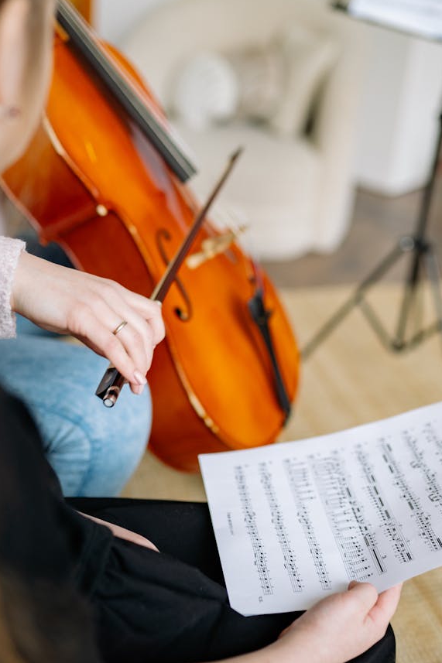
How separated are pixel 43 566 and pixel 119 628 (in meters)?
0.18

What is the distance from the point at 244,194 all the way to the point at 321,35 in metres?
0.72

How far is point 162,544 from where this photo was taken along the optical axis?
2.69 ft

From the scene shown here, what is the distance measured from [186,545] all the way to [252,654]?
0.67 ft

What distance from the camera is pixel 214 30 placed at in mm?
2738

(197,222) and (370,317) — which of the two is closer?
(197,222)

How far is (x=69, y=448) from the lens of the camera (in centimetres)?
103

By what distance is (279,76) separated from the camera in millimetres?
2597

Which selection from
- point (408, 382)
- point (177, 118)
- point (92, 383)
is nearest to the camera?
point (92, 383)

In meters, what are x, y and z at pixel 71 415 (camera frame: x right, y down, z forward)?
(-0.20, 0.11, 1.03)

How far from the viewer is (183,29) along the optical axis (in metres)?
2.66

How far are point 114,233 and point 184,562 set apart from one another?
1.78 feet

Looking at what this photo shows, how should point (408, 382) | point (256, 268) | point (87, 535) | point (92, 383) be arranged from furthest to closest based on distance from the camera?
point (408, 382)
point (256, 268)
point (92, 383)
point (87, 535)

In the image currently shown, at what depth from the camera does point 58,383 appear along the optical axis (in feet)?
3.47

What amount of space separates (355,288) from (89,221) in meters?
1.34

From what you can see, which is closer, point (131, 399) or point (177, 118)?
point (131, 399)

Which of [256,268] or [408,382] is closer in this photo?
[256,268]

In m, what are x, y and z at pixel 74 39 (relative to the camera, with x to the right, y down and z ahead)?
(-0.23, -0.46, 1.16)

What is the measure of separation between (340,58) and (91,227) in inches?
64.6

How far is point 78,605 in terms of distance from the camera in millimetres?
498

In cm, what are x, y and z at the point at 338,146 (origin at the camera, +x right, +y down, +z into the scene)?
(39, -62, 249)

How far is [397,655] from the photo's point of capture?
1146mm

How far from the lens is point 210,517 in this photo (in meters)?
0.85
